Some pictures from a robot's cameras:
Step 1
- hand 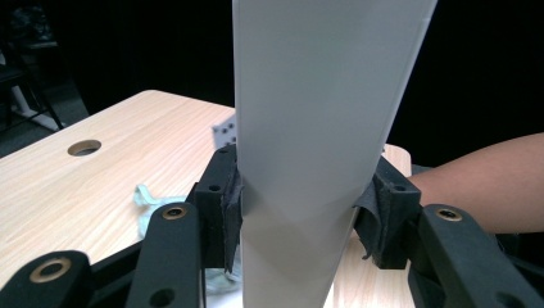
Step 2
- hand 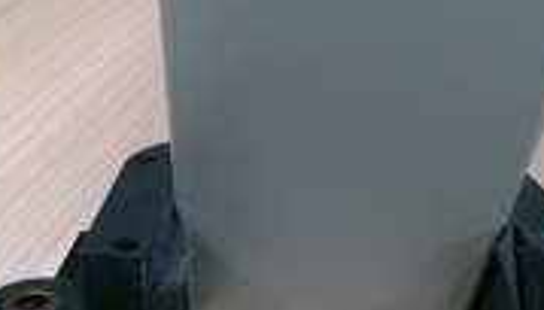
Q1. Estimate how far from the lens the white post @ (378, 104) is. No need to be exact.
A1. 70 millimetres

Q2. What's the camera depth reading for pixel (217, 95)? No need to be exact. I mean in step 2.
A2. 71 millimetres

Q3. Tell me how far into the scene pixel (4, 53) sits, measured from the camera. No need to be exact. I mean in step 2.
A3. 448 millimetres

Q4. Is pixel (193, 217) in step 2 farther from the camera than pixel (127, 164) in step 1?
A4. no

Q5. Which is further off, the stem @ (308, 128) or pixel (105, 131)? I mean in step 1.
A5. pixel (105, 131)

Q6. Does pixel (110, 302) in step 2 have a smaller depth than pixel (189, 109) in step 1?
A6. yes

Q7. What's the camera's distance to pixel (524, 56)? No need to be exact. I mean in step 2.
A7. 66 millimetres

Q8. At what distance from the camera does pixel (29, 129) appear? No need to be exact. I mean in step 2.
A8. 381 millimetres

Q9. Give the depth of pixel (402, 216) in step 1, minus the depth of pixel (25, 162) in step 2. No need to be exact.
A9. -281 millimetres

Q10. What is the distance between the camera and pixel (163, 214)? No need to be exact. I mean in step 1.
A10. 70 millimetres

